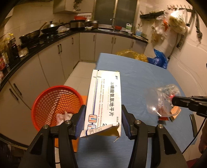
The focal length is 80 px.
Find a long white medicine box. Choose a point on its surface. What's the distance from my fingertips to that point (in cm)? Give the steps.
Where the fingertips would meet: at (103, 106), depth ≈ 13.1 cm
Long white medicine box: at (104, 98), depth ≈ 11.3 cm
Forward = object depth - fingertip depth = 11.3 - 13.1 = -1.8 cm
Right of the fingertips ≈ 0.3 cm
Down from the fingertips ≈ -1.7 cm
Total distance = √(forward² + right² + down²) = √((-1.8)² + 0.3² + (-1.7)²) = 2.5 cm
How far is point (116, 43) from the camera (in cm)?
142.3
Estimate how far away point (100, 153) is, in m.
0.15
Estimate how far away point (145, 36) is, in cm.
134.1
